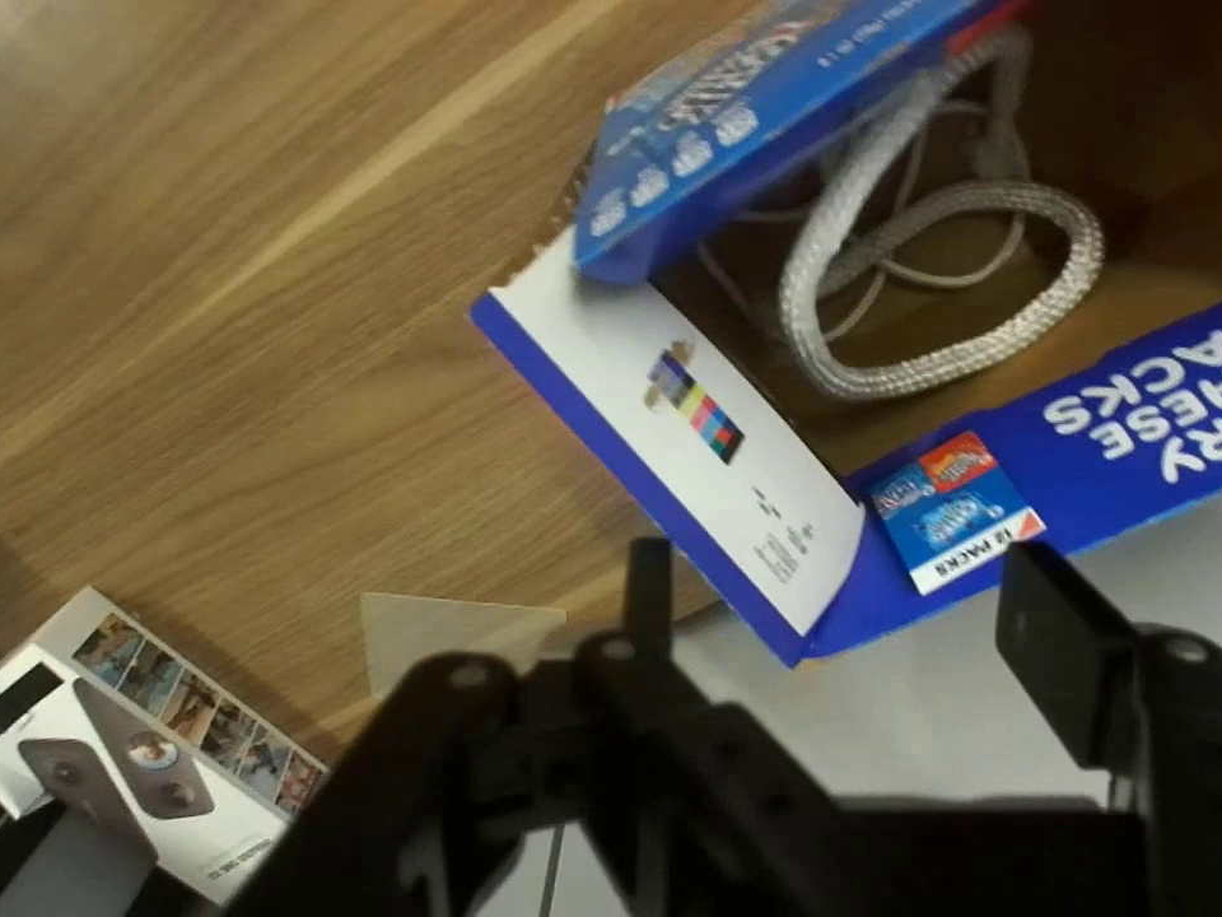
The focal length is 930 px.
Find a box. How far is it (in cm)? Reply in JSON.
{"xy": [98, 727], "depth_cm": 59.4}
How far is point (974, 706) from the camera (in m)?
0.452
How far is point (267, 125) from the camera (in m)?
0.465
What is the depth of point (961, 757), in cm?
43.4
